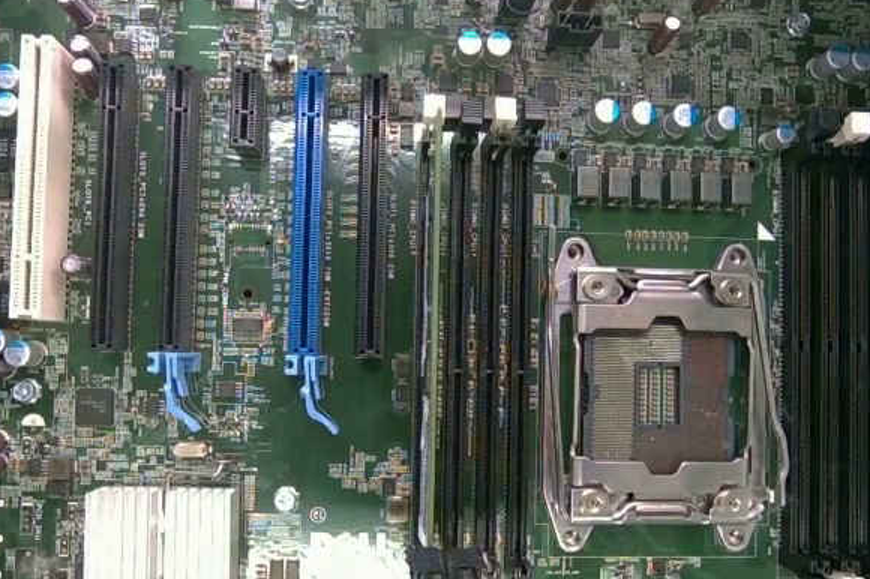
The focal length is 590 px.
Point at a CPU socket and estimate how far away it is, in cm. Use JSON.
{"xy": [666, 393], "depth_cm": 19.5}
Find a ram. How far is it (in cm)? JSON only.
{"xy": [428, 341], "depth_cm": 18.9}
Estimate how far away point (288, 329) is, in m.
0.185
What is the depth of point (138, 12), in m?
0.192
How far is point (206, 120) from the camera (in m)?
0.192
